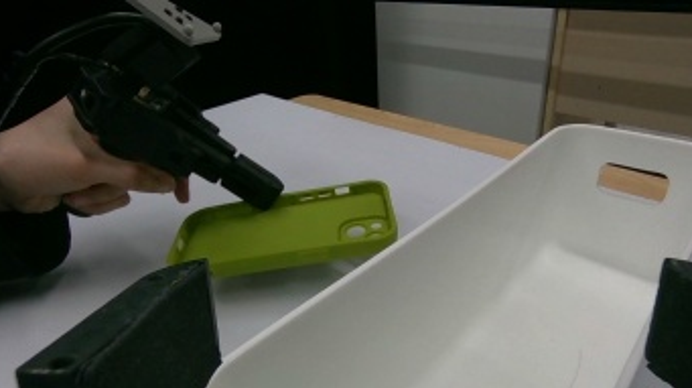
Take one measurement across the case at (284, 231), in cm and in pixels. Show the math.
Actual span ≈ 15.5 cm
Edges: (171, 250), (394, 213)
Span in pixels = √((394 - 171)² + (250 - 213)²) = 226 px
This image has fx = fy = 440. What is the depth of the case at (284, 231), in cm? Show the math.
Depth = focal length · actual span / span in pixels = 440 · 15.5 / 226 = 30.2 cm
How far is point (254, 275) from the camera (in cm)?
32.4
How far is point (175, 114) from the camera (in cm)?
30.6
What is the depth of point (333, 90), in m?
1.566
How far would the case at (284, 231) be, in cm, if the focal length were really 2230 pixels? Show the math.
Depth = focal length · actual span / span in pixels = 2230 · 15.5 / 226 = 152.9 cm
